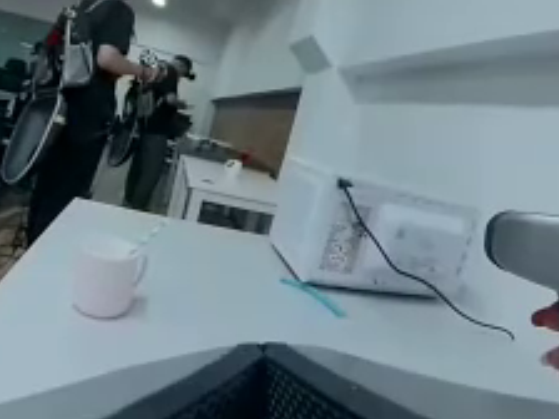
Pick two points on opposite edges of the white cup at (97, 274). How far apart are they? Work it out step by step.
Actual size: about 9.1 cm
Opposite edges: (73, 269), (139, 284)
Apparent size = sqrt((139 - 73)^2 + (284 - 269)^2) = 68 px
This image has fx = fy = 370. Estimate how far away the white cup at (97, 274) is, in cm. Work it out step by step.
Distance = focal length * actual size / apparent size = 370 * 9.1 / 68 = 49.5 cm
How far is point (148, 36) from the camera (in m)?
5.454
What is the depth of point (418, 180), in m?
1.353
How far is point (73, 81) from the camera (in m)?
1.548
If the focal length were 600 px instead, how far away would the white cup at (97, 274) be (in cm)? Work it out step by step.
Distance = focal length * actual size / apparent size = 600 * 9.1 / 68 = 80.3 cm
